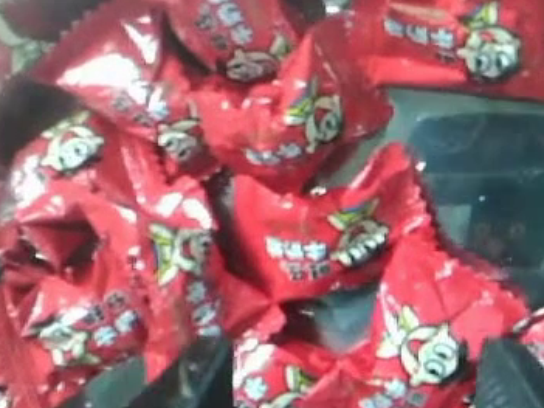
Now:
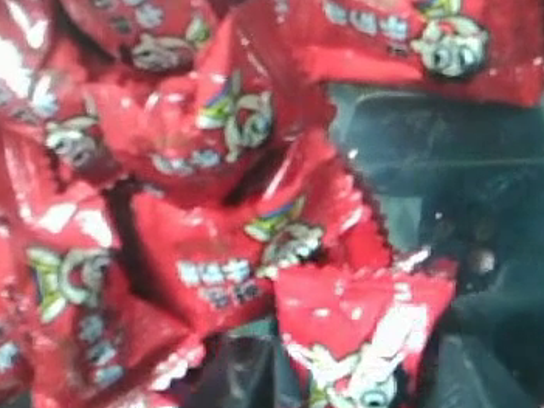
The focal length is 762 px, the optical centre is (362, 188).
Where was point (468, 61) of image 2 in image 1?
[505, 64]
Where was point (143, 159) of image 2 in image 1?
[237, 152]
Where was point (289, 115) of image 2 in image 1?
[355, 115]
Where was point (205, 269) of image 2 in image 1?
[289, 245]
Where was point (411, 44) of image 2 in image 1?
[457, 51]
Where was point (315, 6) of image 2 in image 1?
[377, 23]
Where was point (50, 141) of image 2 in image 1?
[161, 140]
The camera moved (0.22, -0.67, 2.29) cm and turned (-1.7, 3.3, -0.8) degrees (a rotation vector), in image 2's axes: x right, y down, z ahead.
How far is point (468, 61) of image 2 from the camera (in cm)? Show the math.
Match in image 1: (505, 64)
Lens distortion: small
With the camera's turn undone = (505, 64) rotated by (1.7, -3.3, 0.8) degrees = (462, 44)
Shift in y = 44 − 61 = -17 px
Pixels from centre = 44 − 188 = -144 px
Depth = (focal length × move down − pixels from centre × move ahead) ÷ shift = (762 × (-0.67) − (-144) × 2.29) ÷ (-17) = (-510.54 − (-329.76)) ÷ (-17) = -180.78 ÷ (-17) = 10.6 cm
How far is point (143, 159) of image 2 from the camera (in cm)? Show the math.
Match in image 1: (237, 152)
Lens distortion: small
With the camera's turn undone = (237, 152) rotated by (1.7, -3.3, 0.8) degrees = (192, 127)
Shift in x = 192 − 143 = 49 px
Pixels from centre = 192 − 362 = -170 px
Depth = (focal length × move right − pixels from centre × move ahead) ÷ shift = (762 × 0.22 − (-170) × 2.29) ÷ 49 = (167.64 − (-389.3)) ÷ 49 = 556.94 ÷ 49 = 11.4 cm
